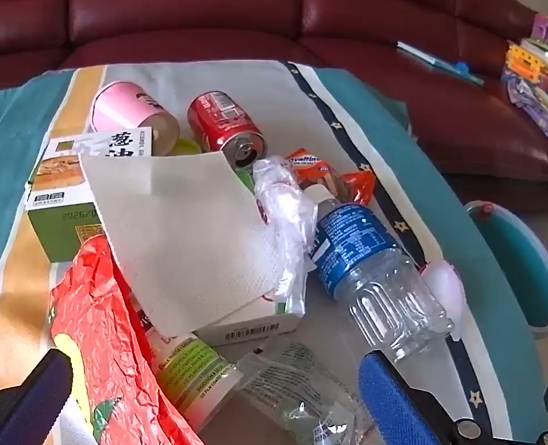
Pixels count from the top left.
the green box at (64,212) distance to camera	8.5 in
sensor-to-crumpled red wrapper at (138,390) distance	5.5 in
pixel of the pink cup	(132,114)
